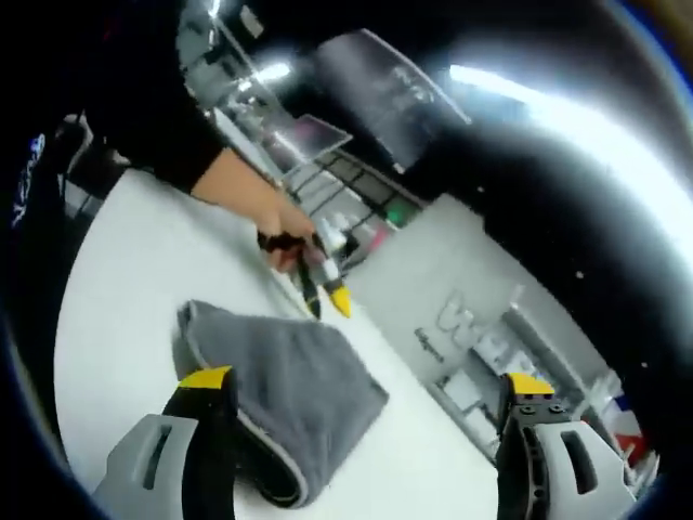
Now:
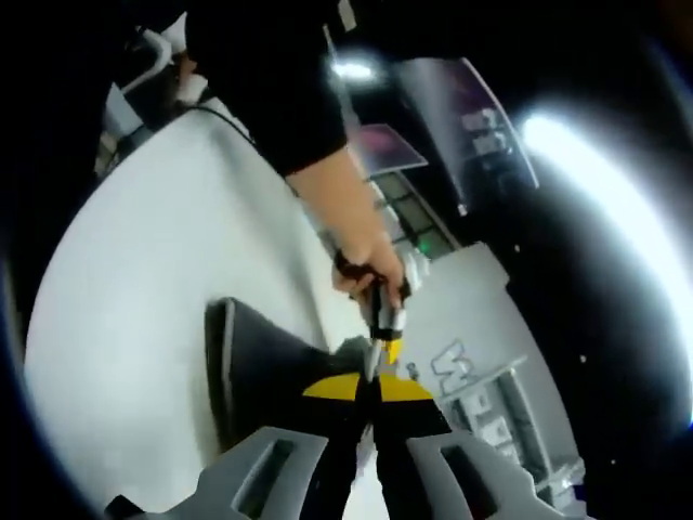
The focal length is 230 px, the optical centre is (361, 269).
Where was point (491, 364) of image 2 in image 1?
[493, 305]
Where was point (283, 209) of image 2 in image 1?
[232, 223]
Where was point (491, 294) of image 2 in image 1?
[472, 239]
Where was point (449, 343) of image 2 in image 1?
[448, 296]
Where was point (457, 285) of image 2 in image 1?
[435, 241]
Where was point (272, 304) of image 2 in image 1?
[236, 300]
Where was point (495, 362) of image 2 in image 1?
[496, 302]
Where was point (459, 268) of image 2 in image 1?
[433, 224]
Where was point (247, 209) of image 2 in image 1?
[196, 232]
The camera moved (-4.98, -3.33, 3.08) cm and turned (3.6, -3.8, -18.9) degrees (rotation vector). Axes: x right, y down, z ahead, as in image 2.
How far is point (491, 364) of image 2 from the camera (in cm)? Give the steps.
Same point in image 1: (493, 305)
Lens distortion: too large to triangulate
Depth by eye ≈ 230.5 cm
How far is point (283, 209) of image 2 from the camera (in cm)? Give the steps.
Same point in image 1: (232, 223)
Lens distortion: too large to triangulate
Depth by eye ≈ 42.5 cm
